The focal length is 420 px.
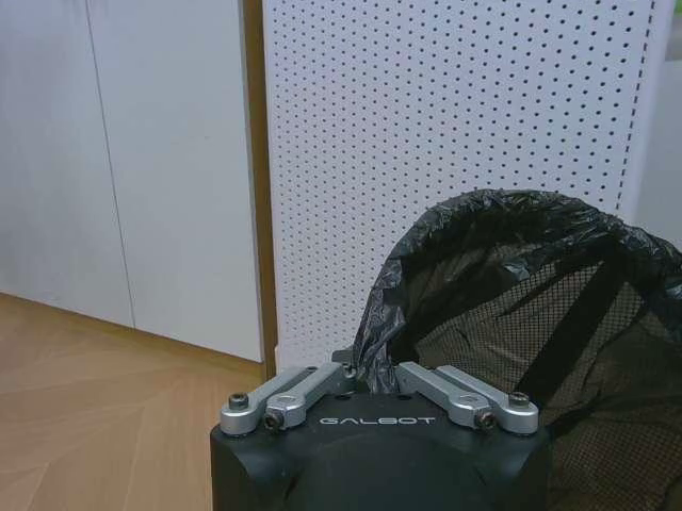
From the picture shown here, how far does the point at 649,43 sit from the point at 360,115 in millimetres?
378

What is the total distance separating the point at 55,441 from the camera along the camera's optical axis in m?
0.77

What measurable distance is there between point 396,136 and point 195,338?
2.219ft

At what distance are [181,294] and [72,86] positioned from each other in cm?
54.8

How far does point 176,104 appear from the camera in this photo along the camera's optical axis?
0.85 m

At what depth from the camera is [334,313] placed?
0.79 meters

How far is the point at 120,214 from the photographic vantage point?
101.2 cm

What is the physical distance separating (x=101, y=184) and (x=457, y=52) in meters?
0.87

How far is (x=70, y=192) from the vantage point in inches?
42.29

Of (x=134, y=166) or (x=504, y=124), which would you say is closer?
(x=504, y=124)

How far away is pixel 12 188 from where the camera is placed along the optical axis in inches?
46.40

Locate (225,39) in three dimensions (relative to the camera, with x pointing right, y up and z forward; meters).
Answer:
(-0.216, 0.410, 0.766)

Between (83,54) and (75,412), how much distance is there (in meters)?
0.78

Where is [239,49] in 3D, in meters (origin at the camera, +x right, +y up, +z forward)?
(-0.189, 0.388, 0.758)

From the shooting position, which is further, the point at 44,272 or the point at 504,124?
the point at 44,272

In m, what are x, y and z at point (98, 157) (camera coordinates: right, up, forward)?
(-0.583, 0.251, 0.994)

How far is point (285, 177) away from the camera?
2.518 feet

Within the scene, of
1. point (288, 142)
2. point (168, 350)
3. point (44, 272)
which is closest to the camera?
point (288, 142)

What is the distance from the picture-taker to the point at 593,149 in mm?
535

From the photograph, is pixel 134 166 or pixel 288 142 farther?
pixel 134 166

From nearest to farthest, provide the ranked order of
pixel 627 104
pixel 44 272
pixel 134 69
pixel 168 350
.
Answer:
pixel 627 104 < pixel 134 69 < pixel 168 350 < pixel 44 272

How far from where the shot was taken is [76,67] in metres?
0.95

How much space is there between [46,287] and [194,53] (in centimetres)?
87.5
